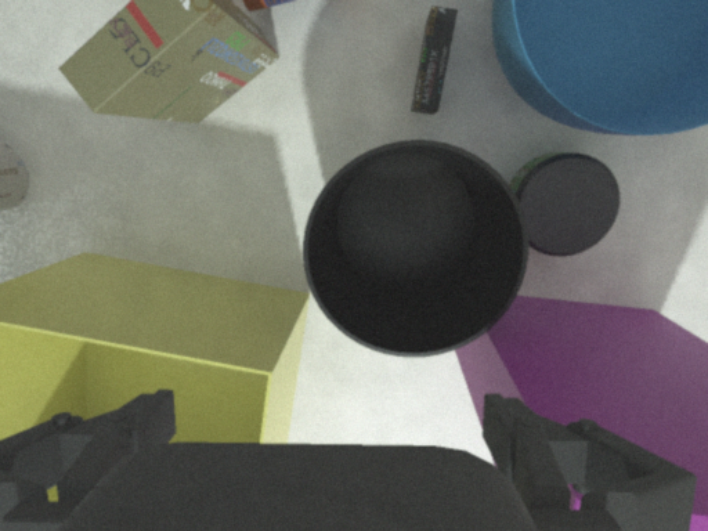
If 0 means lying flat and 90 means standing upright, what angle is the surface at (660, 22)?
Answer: roughly 0 deg
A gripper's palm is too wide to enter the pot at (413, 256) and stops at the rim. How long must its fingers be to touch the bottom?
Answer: roughly 11.6 centimetres
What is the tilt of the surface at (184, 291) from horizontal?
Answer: roughly 90 deg
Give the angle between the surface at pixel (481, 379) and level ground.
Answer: roughly 90 deg
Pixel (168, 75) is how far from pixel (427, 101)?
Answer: roughly 18.1 centimetres
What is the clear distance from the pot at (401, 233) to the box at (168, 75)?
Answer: roughly 10.5 centimetres
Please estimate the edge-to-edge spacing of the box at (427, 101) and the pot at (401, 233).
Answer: roughly 2.7 centimetres
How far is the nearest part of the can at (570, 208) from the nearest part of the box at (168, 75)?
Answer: roughly 22.4 centimetres
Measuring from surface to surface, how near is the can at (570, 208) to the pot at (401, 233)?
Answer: roughly 2.2 centimetres
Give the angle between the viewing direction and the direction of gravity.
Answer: roughly 16 deg
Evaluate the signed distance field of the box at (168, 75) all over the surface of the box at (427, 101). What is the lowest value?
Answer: roughly 11.6 centimetres
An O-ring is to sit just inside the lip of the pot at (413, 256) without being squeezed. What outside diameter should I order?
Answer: roughly 13.8 centimetres
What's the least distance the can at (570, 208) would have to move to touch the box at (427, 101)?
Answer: roughly 8.8 centimetres
